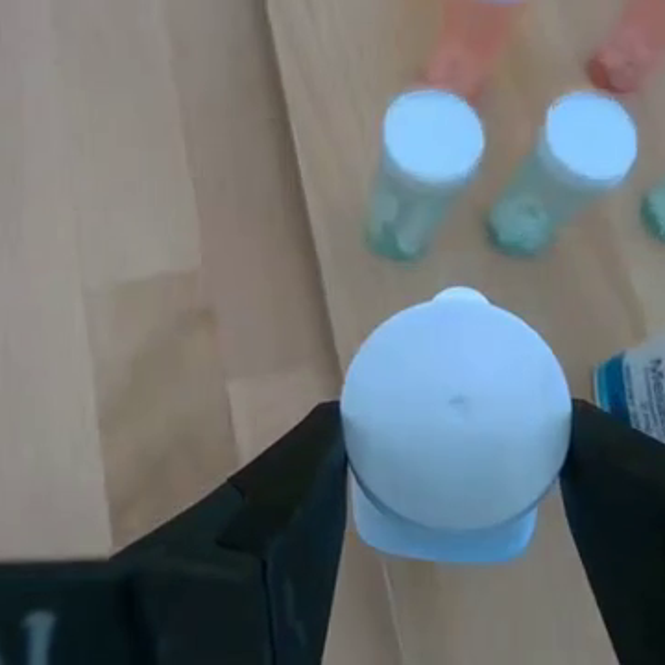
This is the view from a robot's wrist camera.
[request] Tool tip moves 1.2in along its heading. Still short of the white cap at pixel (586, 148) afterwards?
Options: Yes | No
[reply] Yes
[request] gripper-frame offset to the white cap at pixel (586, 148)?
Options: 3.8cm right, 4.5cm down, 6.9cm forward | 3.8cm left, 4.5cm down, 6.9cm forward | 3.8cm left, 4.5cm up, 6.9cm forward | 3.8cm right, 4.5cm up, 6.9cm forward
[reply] 3.8cm right, 4.5cm up, 6.9cm forward
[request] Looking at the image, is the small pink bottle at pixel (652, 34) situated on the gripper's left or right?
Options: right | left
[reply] right
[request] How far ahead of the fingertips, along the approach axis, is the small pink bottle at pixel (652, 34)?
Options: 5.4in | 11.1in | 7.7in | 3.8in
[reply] 5.4in
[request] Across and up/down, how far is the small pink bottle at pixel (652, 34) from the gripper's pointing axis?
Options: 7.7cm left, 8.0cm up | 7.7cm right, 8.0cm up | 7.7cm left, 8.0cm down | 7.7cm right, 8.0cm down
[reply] 7.7cm right, 8.0cm up
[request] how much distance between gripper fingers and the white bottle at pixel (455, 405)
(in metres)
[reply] 0.010m
